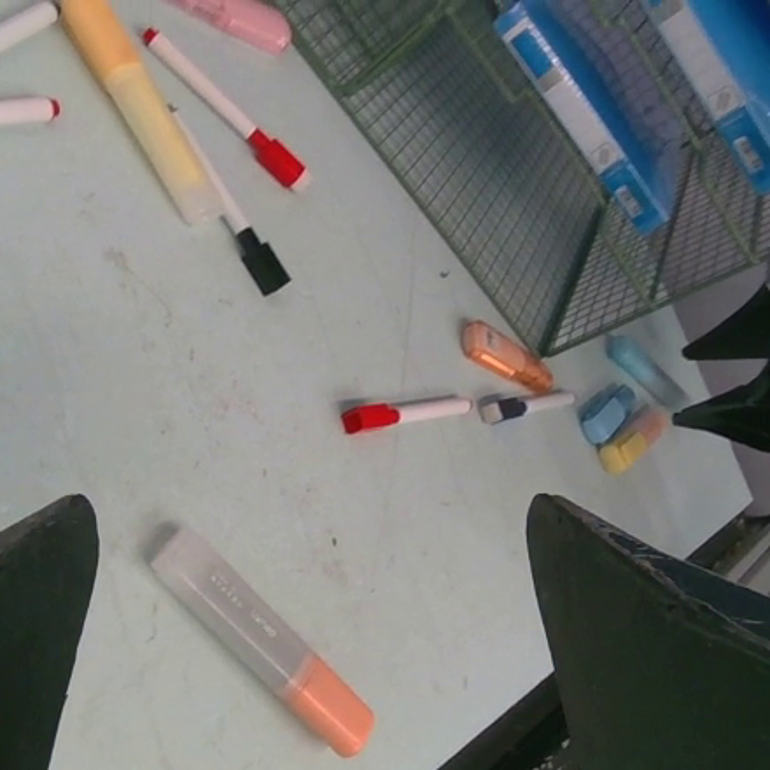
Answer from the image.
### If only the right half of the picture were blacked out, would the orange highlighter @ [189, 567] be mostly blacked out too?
no

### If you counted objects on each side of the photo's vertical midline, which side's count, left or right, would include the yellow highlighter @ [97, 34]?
left

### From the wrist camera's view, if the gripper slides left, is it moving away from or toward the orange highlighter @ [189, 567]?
toward

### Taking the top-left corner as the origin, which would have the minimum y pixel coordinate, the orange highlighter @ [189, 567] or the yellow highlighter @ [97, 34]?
the yellow highlighter

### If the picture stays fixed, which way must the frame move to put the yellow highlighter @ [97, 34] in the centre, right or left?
left

